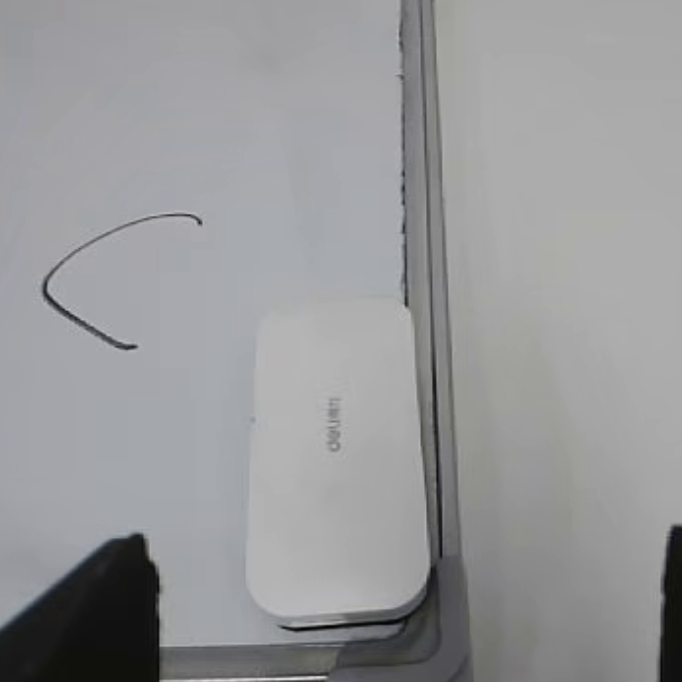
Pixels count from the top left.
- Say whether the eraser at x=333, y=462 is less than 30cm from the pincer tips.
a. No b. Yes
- b
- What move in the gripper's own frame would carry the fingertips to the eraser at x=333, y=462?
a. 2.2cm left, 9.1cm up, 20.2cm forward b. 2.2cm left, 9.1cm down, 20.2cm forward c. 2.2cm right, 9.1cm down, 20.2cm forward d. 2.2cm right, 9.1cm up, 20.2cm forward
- b
